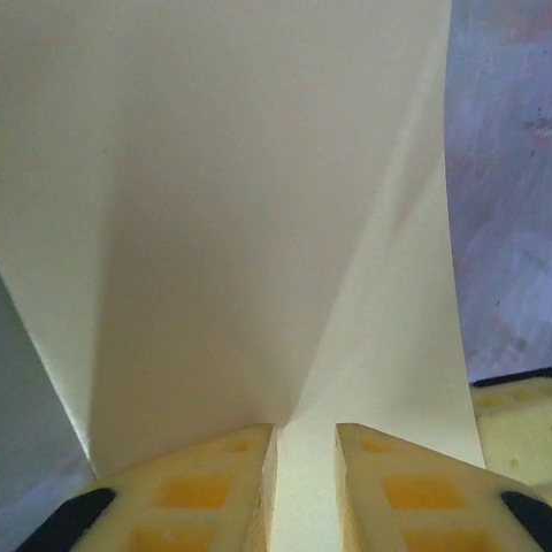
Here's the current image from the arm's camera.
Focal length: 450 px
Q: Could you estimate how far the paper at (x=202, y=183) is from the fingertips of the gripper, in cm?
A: ~5.4 cm
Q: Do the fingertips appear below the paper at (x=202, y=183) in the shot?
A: yes
